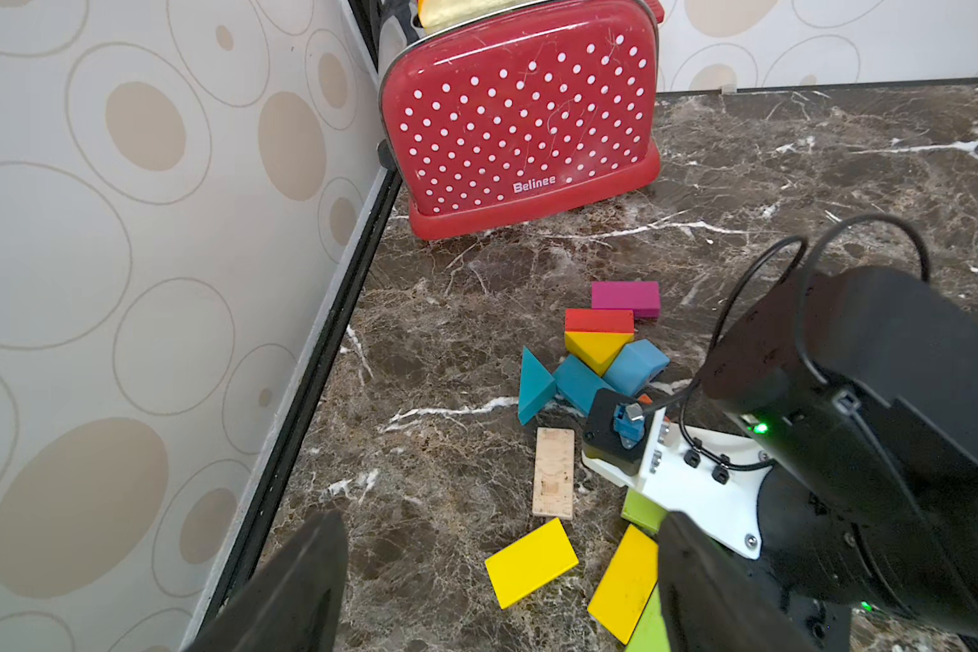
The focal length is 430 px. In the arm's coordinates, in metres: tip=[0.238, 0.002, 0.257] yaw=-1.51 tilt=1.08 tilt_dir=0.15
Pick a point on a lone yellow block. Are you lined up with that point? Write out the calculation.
Lone yellow block: pixel (530, 563)
Spot straight below the gripper: (554, 583)
Gap right in the image ≈ -0.015 m
Gap up in the image ≈ 0.012 m
Image right, in the arm's axes = (cos(yaw), sin(yaw)) = (cos(-1.51), sin(-1.51)) = (0.061, -0.998)
Image up, in the arm's axes = (-sin(yaw), cos(yaw)) = (0.998, 0.061)
Move = gap right · image right + gap up · image up = -0.015 · (0.061, -0.998) + 0.012 · (0.998, 0.061) = (0.011, 0.016) m
Target = tip + move = (0.238, 0.002) + (0.011, 0.016) = (0.249, 0.018) m
Distance to move = √(0.011² + 0.016²) = 0.019 m
Lined up (within 0.02 m)? 0.019 < 0.02, so yes
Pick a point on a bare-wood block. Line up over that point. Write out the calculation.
Bare-wood block: pixel (554, 472)
Spot straight below the gripper: (554, 583)
Gap right in the image ≈ 0.006 m
Gap up in the image ≈ 0.067 m
Image right, in the arm's axes = (cos(yaw), sin(yaw)) = (cos(-1.51), sin(-1.51)) = (0.061, -0.998)
Image up, in the arm's axes = (-sin(yaw), cos(yaw)) = (0.998, 0.061)
Move = gap right · image right + gap up · image up = 0.006 · (0.061, -0.998) + 0.067 · (0.998, 0.061) = (0.067, -0.002) m
Target = tip + move = (0.238, 0.002) + (0.067, -0.002) = (0.305, 0.000) m
Distance to move = √(0.067² + (-0.002)²) = 0.067 m
Already lined up (within 0.02 m)? 0.067 ≥ 0.02, so no
